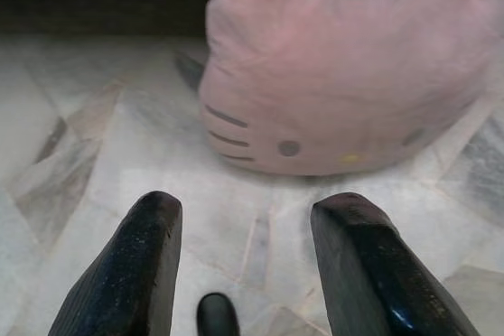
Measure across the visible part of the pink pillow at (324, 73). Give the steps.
Physical size ≈ 36.3 cm
Edge pixels: (204, 73), (485, 73)
Size in the image = 485 - 204 = 281 px
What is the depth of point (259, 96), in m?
0.46
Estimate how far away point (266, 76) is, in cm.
43.6
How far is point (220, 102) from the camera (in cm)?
50.2
